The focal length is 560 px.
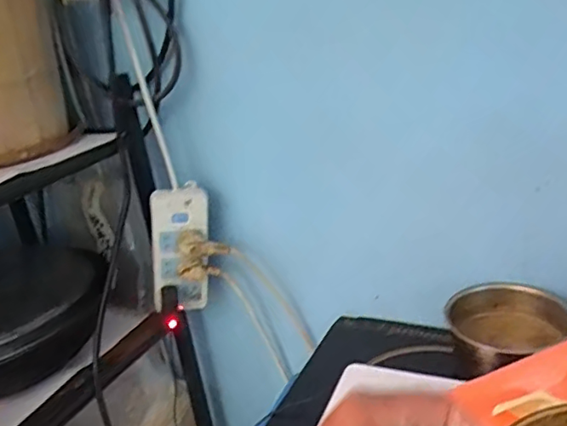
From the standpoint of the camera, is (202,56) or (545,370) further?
(202,56)

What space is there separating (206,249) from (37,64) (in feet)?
1.042

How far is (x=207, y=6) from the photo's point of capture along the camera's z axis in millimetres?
707

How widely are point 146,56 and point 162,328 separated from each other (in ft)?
1.201

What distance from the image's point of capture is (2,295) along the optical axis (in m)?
0.755

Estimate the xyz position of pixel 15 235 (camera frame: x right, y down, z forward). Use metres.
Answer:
(-0.446, 0.038, 0.937)

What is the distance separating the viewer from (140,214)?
803mm

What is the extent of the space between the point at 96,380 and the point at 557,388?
53.6cm

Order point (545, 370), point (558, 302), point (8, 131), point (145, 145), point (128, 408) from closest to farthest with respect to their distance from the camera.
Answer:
1. point (545, 370)
2. point (558, 302)
3. point (8, 131)
4. point (145, 145)
5. point (128, 408)

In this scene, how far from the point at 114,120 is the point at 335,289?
0.400 m

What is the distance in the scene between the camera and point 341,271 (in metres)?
0.847

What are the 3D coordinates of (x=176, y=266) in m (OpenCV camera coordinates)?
(-0.150, 0.075, 0.788)

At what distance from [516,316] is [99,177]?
62.4 centimetres

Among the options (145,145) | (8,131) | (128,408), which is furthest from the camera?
(128,408)

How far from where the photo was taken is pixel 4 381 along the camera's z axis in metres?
0.689

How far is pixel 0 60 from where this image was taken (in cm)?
66.7

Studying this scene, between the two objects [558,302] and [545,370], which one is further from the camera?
[558,302]

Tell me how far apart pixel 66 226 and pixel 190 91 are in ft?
1.201

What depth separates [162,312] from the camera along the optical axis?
79.4 centimetres

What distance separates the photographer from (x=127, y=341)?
0.807 meters

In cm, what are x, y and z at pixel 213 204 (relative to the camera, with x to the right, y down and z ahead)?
(-9.8, -1.1, 78.3)

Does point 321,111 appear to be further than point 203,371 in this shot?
No

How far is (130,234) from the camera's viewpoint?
0.822 metres
